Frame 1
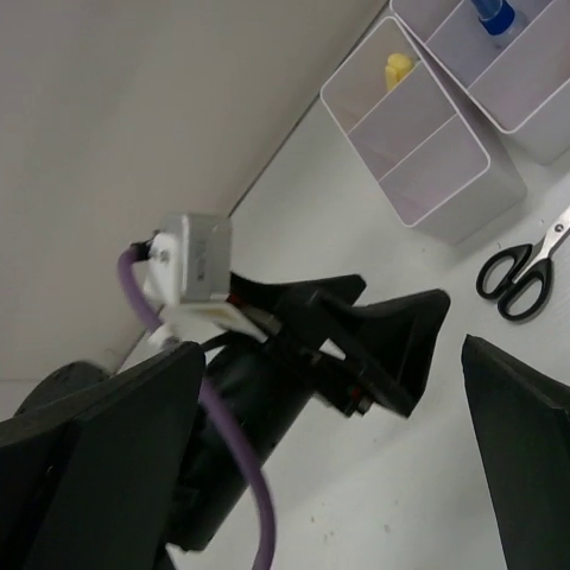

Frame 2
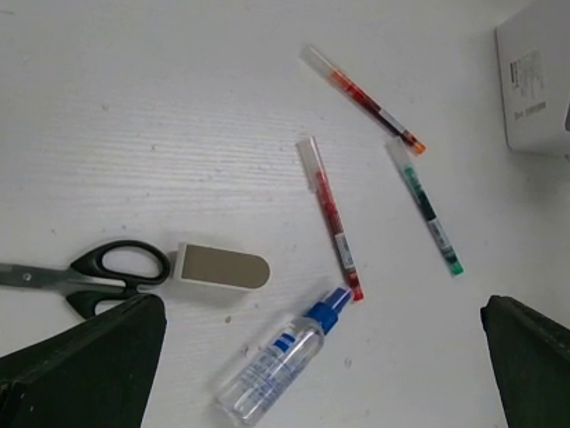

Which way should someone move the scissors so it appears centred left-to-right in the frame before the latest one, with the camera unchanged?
left

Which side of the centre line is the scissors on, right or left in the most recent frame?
left

